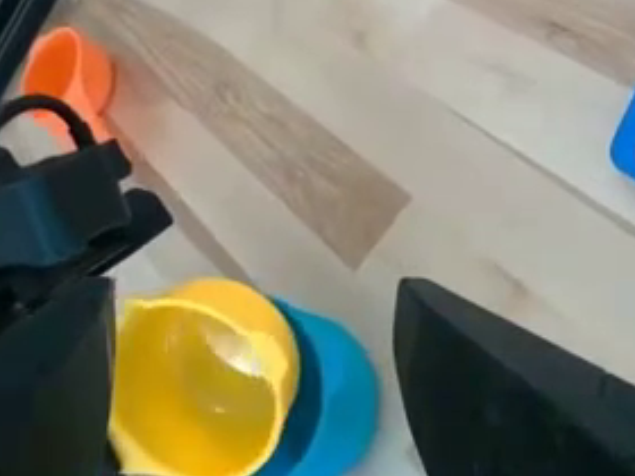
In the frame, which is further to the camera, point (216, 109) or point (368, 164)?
point (216, 109)

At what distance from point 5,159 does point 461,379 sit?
256 mm

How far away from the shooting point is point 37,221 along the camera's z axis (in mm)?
256

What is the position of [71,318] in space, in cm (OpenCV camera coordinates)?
(-3.0, 1.0, 8.7)

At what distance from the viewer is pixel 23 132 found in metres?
0.59

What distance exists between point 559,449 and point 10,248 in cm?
23.7

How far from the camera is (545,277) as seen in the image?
1.048 ft

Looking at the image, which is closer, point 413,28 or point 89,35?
point 413,28

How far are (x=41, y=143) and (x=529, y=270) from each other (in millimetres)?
405

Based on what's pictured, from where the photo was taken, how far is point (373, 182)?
1.235ft

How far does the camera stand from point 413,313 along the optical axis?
10.4 centimetres

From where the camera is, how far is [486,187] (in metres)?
0.34

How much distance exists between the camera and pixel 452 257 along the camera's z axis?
1.130 ft

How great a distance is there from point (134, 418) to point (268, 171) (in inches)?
6.81

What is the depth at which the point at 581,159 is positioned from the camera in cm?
32.1

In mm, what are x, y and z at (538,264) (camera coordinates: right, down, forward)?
(88, 10, 322)

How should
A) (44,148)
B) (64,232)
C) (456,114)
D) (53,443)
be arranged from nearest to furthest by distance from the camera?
(53,443) → (64,232) → (456,114) → (44,148)

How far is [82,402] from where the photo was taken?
0.283 ft

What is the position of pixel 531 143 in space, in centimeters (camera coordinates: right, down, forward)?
(9.0, -4.1, 33.4)

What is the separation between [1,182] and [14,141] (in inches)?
14.27

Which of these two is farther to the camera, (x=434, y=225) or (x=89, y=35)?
(x=89, y=35)

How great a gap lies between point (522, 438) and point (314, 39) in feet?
1.21

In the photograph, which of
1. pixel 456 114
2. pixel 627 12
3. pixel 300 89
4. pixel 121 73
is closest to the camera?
pixel 627 12
